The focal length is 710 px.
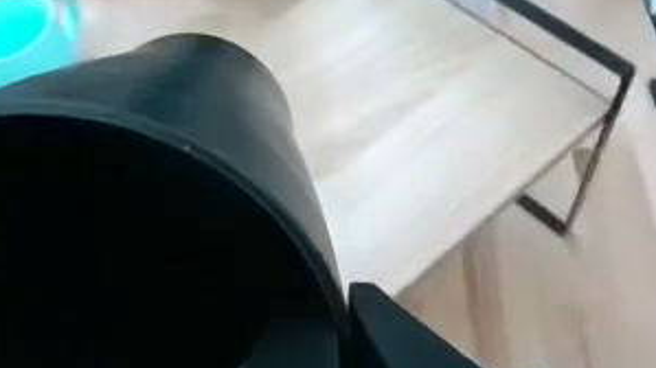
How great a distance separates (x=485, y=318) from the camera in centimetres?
50.3

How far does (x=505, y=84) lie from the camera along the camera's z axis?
429 millimetres

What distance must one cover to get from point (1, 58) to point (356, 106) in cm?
35.4

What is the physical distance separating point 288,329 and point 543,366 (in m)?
0.434

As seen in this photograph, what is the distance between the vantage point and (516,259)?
0.527 metres

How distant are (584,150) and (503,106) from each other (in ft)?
0.610

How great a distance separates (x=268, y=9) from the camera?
68.8cm

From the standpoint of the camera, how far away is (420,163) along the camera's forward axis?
403mm

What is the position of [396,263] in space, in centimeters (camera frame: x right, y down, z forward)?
(3.4, 4.1, 36.9)

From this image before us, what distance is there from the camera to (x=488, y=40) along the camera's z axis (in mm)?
449

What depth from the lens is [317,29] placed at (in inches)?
18.42

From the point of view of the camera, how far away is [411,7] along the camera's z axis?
471 millimetres

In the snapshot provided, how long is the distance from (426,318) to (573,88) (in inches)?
7.34

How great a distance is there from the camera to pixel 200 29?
2.238ft

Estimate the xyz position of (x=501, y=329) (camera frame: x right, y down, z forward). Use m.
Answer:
(0.119, 0.101, 0.498)

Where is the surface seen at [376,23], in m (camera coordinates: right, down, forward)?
(0.030, -0.104, 0.466)

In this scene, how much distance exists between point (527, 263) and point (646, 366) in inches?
3.98

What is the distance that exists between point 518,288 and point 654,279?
0.093 m
